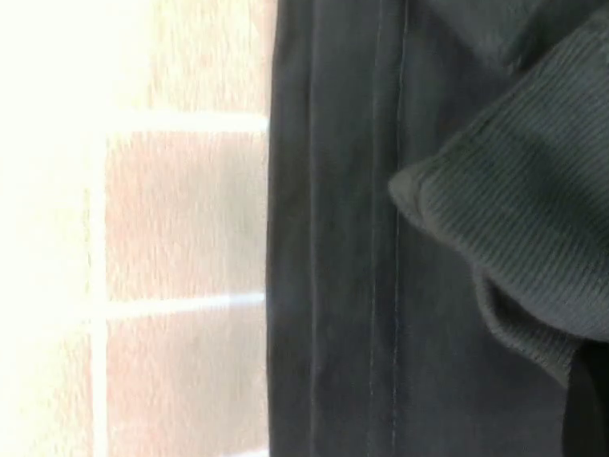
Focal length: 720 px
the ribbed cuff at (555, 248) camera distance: 111 millimetres
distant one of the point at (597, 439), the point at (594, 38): the point at (594, 38)
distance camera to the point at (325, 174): 152 millimetres
